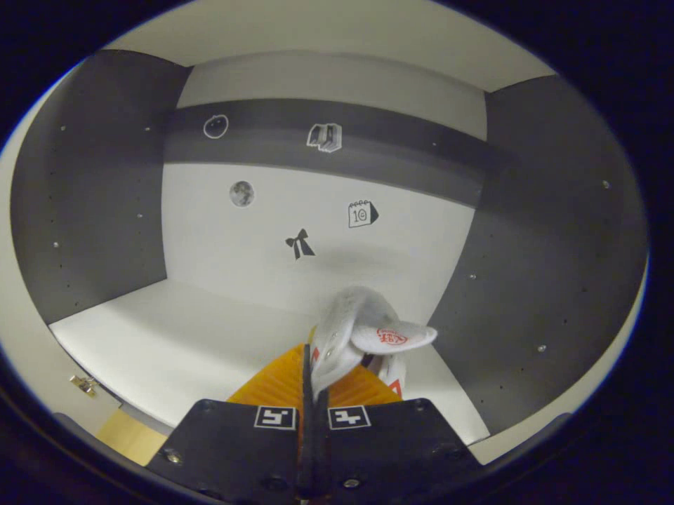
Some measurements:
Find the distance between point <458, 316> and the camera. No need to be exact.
around 26 cm
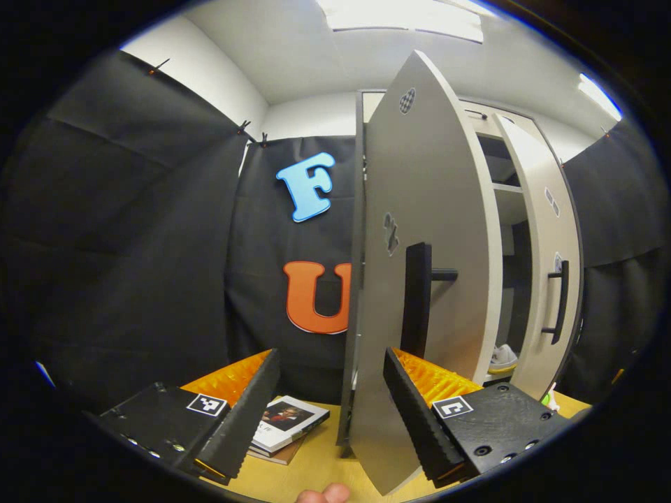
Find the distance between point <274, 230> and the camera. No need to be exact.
around 91 cm
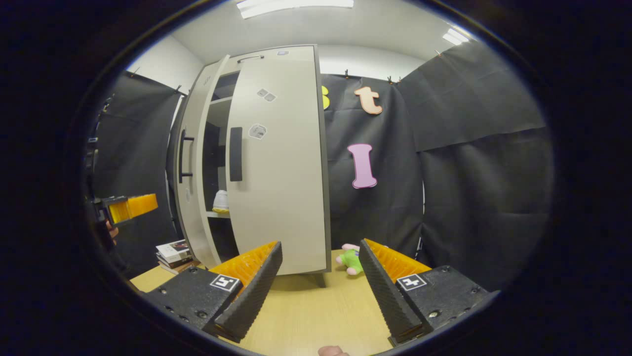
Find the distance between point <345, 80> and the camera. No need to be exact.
around 99 cm
